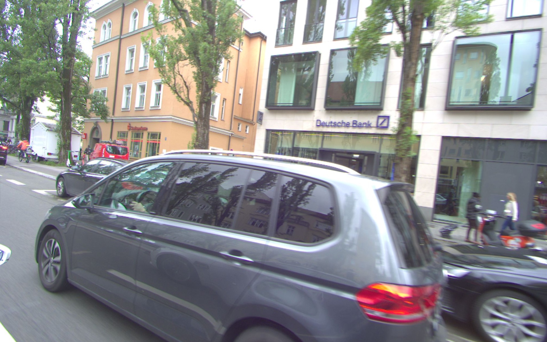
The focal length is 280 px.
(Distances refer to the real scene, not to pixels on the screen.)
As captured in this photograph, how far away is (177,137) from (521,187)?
2314cm

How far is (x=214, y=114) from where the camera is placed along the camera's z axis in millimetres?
27823

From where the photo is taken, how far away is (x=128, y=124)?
28040mm

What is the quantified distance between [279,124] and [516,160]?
11.5 m

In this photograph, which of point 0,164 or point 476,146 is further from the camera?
point 0,164

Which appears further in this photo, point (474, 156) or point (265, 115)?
point (265, 115)

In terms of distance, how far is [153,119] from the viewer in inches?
1006

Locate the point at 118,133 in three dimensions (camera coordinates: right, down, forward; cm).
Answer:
(-1637, -460, 2954)

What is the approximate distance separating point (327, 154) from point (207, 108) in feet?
23.0

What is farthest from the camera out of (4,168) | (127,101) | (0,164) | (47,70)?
(127,101)

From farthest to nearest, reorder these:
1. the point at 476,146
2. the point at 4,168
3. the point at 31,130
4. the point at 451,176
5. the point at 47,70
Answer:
1. the point at 451,176
2. the point at 31,130
3. the point at 47,70
4. the point at 4,168
5. the point at 476,146

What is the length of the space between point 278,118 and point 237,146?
14073mm

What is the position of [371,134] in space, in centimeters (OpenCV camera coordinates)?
(510, -224, 1475)

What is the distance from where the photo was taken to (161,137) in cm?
2479

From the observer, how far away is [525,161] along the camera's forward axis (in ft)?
38.9

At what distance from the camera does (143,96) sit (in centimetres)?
2723

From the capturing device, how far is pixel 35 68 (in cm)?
1825

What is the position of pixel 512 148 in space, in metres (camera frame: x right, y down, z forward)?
(10.21, -1.26, 12.08)

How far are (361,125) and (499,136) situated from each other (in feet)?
19.2

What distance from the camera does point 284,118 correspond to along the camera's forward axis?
56.0ft

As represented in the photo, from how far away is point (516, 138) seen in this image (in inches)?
470

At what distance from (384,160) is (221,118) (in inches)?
1327
